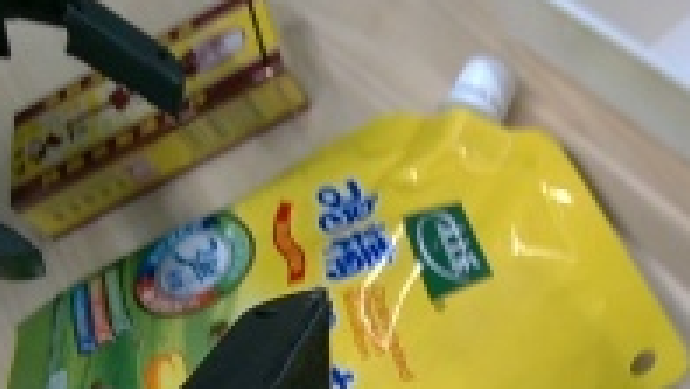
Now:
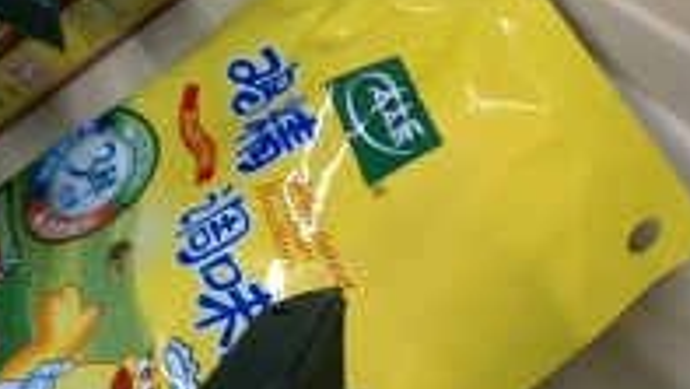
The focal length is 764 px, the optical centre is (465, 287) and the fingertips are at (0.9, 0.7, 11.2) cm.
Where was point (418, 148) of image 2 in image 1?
[473, 278]
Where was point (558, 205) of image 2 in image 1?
[579, 333]
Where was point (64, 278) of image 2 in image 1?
[170, 347]
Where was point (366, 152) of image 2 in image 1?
[431, 276]
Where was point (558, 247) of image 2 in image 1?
[577, 364]
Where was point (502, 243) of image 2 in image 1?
[534, 357]
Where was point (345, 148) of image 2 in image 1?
[415, 271]
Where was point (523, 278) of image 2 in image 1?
[549, 384]
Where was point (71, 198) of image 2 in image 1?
[177, 281]
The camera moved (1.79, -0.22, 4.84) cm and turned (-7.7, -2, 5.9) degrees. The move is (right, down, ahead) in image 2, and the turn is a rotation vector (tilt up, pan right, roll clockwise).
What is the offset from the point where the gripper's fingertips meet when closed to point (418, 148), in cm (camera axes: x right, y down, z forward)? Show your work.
In image 1: (473, 278)
Lens distortion: small
Corrected for the turn = (473, 278) rotated by (7.7, 2, -5.9) degrees = (494, 172)
Parallax in x = 494 − 418 = 76 px
Pixels from centre = 494 − 465 = 29 px
Depth = (focal length × move right − pixels from centre × move ahead) ÷ parallax = (764 × 1.79 − 29 × 4.84) ÷ 76 = (1367.56 − 140.36) ÷ 76 = 1227.2 ÷ 76 = 16.1 cm
Right of the camera = (x − centre x) × depth ÷ focal length = (418 − 465) × 16.1 ÷ 764 = -1.0 cm
Down from the camera = (y − centre y) × depth ÷ focal length = (148 − 287) × 16.1 ÷ 764 = -2.9 cm
From the fingertips = (right, down, depth) − fingertips = (-1.0, -2.9, 16.1) − (0.9, 0.7, 11.2) = (-1.9, -3.6, 4.9) cm
Between the fingers? no
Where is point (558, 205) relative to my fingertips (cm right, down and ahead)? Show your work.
In image 1: (579, 333)
Lens distortion: small
Corrected for the turn = (579, 333) rotated by (7.7, 2, -5.9) degrees = (606, 217)
Parallax in x = 606 − 558 = 48 px
Pixels from centre = 606 − 465 = 141 px
Depth = (focal length × move right − pixels from centre × move ahead) ÷ parallax = (764 × 1.79 − 141 × 4.84) ÷ 48 = (1367.56 − 682.44) ÷ 48 = 685.12 ÷ 48 = 14.3 cm
Right of the camera = (x − centre x) × depth ÷ focal length = (558 − 465) × 14.3 ÷ 764 = 1.7 cm
Down from the camera = (y − centre y) × depth ÷ focal length = (205 − 287) × 14.3 ÷ 764 = -1.5 cm
From the fingertips = (right, down, depth) − fingertips = (1.7, -1.5, 14.3) − (0.9, 0.7, 11.2) = (0.8, -2.2, 3.1) cm
Between the fingers? no
